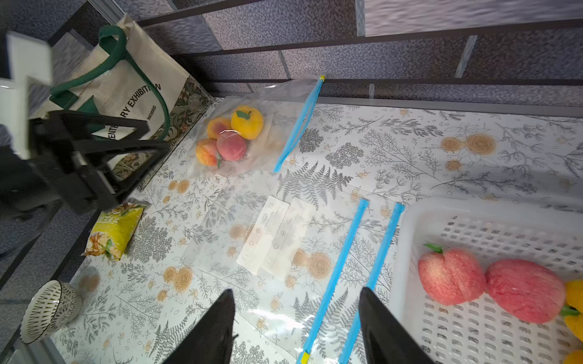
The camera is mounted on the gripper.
Input: quick one: does the green leaf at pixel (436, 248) have to move left or right to line up with the gripper?
Output: left
Input: Which direction should the gripper move sideways to line up with the pink-red peach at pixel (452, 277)?
Output: right
